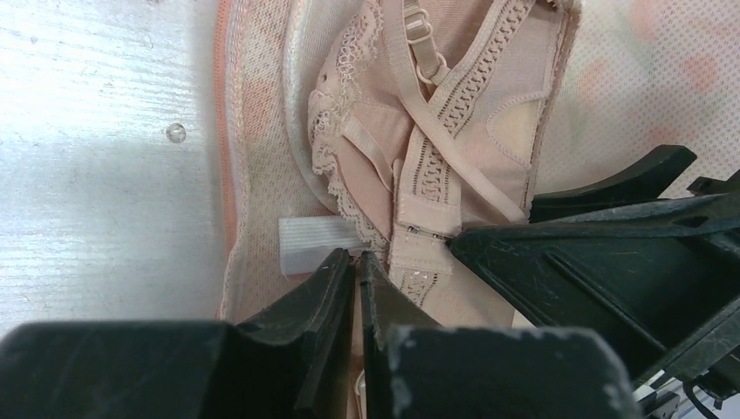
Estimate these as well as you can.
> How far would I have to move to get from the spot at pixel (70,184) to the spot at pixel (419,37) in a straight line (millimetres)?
132
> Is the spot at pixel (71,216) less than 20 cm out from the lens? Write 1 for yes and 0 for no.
1
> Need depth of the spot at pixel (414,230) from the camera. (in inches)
6.0
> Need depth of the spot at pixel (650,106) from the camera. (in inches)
8.9
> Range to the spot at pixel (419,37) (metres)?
0.145
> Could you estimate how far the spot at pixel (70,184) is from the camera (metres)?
0.121
